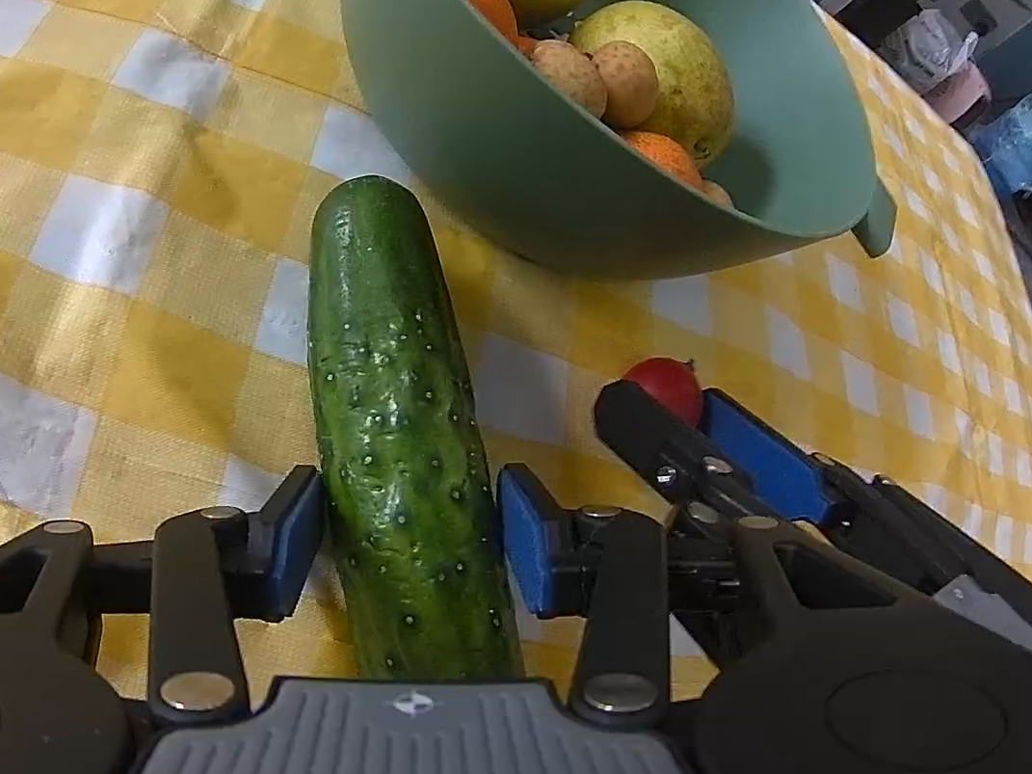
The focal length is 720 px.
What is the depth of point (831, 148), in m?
0.221
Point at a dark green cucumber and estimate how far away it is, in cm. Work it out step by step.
Position in the image: (398, 399)
Edge pixels: (318, 448), (476, 421)
Apparent size = √((476 - 318)² + (448 - 421)²) = 160 px
Real size ≈ 3.3 cm
Distance = focal length × real size / apparent size = 720 × 3.3 / 160 = 14.8 cm
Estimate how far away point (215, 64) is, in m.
0.204
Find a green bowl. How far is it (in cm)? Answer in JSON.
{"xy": [505, 148], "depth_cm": 16.1}
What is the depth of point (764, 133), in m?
0.253
